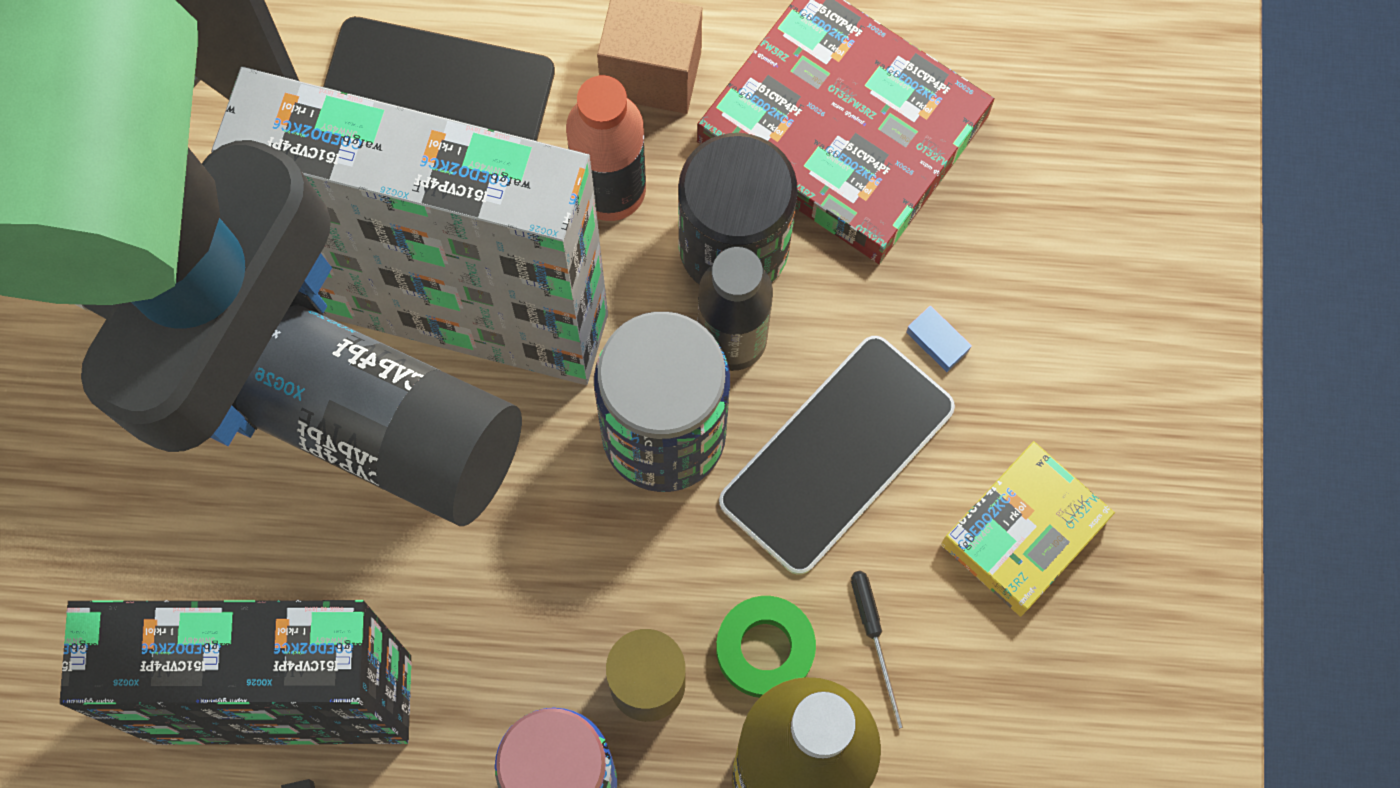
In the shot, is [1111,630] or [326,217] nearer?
[326,217]

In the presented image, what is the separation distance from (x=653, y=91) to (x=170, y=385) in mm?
604

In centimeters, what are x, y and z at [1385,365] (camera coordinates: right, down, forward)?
(67.8, -2.8, 204.3)

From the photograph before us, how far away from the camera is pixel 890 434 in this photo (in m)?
1.336

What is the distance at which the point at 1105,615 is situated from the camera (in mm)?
1313

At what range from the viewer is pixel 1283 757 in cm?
193.9

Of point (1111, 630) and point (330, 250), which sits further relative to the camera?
point (1111, 630)

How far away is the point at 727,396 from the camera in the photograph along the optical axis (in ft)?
4.006

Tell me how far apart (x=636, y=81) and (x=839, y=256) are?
0.178 m

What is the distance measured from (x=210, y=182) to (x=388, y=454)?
0.562ft

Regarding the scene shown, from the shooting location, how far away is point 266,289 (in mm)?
865

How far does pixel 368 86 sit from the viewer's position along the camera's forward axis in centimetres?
139.9

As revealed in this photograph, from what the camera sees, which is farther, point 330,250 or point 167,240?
point 330,250

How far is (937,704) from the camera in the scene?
1.297 metres

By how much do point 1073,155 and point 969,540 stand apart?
0.936 feet

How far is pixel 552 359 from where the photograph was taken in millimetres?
1312

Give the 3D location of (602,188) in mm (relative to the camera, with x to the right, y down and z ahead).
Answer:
(-63, -132, 1325)

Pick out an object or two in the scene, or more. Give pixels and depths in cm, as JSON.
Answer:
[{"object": "box", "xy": [1027, 528], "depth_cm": 129.9}, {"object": "bottle", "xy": [379, 415], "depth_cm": 91.3}]
